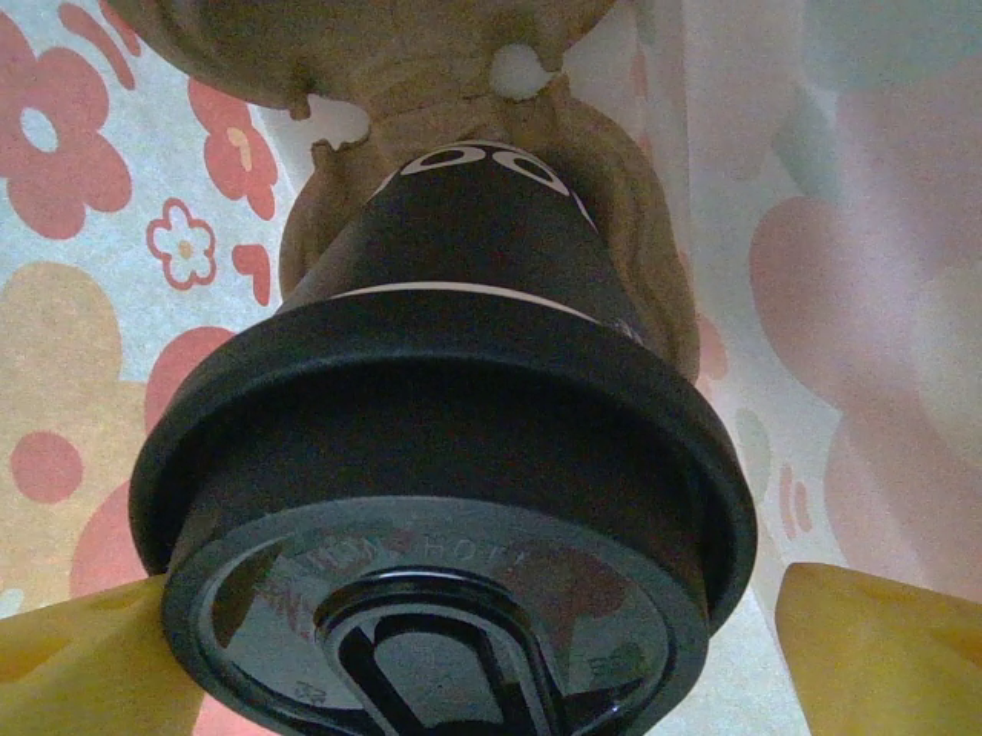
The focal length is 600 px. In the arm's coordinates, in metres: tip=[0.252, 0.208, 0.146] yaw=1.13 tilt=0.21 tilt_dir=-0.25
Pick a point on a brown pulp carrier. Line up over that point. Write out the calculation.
Brown pulp carrier: at (622, 230)
Spot straight below the gripper: (499, 595)
Gap right in the picture ≈ 0.041 m
Gap up in the picture ≈ 0.012 m
Picture right, in the arm's axes = (cos(yaw), sin(yaw)) = (cos(1.13), sin(1.13)) = (0.427, 0.904)
Picture up, in the arm's axes = (-sin(yaw), cos(yaw)) = (-0.904, 0.427)
Move = gap right · picture right + gap up · picture up = 0.041 · (0.427, 0.904) + 0.012 · (-0.904, 0.427) = (0.007, 0.042) m
Goal = tip + move = (0.252, 0.208) + (0.007, 0.042) = (0.259, 0.250) m
Length of the move = √(0.007² + 0.042²) = 0.043 m
Lined up before the move (within 0.02 m)? 0.043 ≥ 0.02, so no
